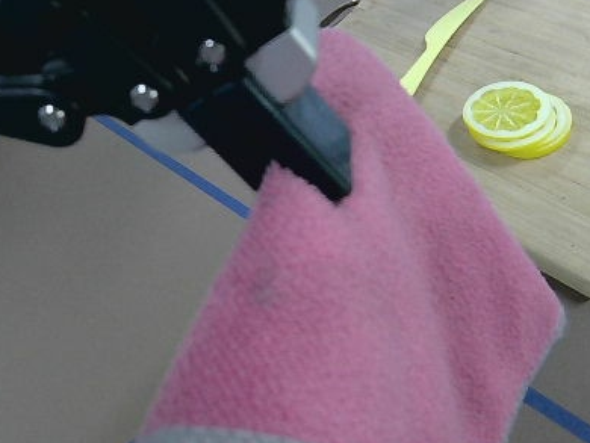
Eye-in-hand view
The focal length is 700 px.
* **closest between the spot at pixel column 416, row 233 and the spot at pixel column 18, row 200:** the spot at pixel column 416, row 233
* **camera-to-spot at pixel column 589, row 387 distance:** 42.5 cm
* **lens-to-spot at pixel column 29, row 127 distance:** 13.4 cm
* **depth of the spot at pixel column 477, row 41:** 60.4 cm
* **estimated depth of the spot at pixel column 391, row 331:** 15.1 cm
